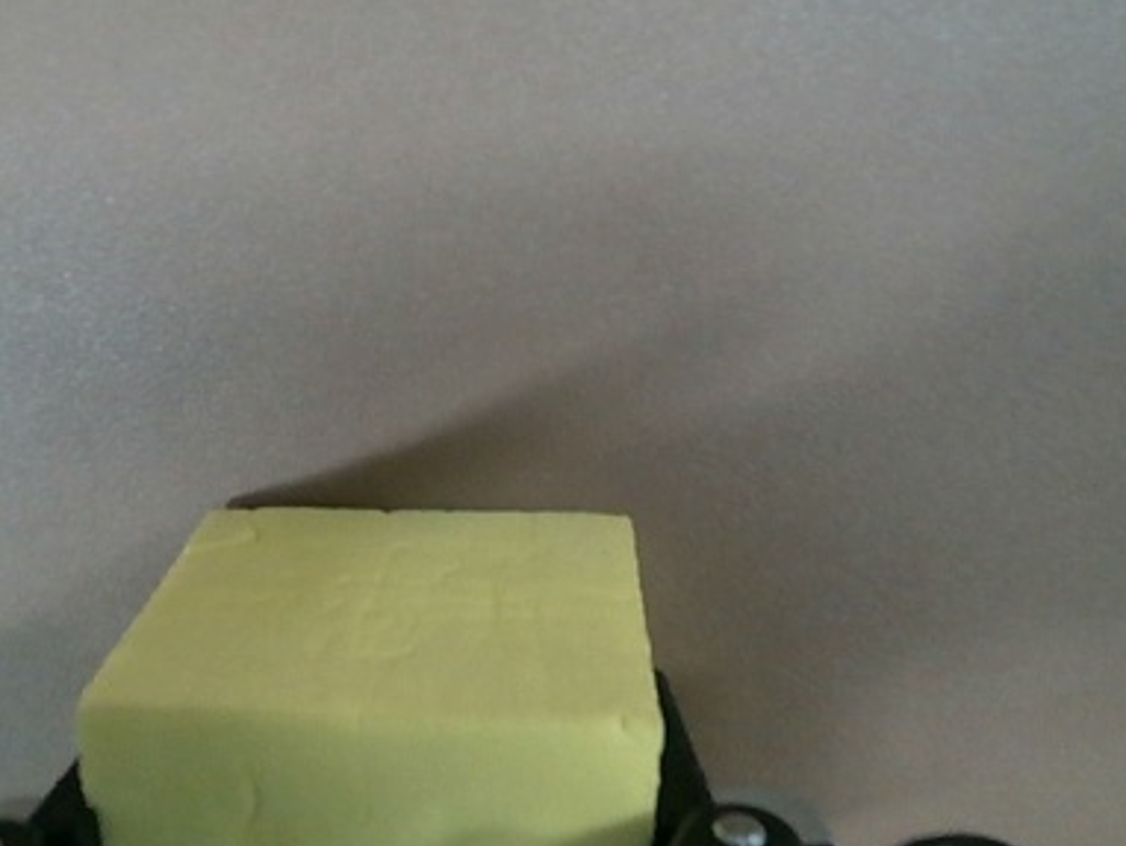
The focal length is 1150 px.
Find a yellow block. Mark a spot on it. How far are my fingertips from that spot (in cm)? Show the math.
Where the fingertips would meet: pixel (400, 714), depth ≈ 16.4 cm
Yellow block: pixel (366, 729), depth ≈ 11.6 cm
Forward = object depth - fingertip depth = 11.6 - 16.4 = -4.8 cm
Right of the fingertips ≈ 0.0 cm
Down from the fingertips ≈ -1.6 cm
Total distance = √(forward² + right² + down²) = √((-4.8)² + 0.0² + (-1.6)²) = 5.1 cm
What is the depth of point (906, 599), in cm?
16.7
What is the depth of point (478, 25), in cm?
15.9
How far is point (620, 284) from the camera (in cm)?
16.3
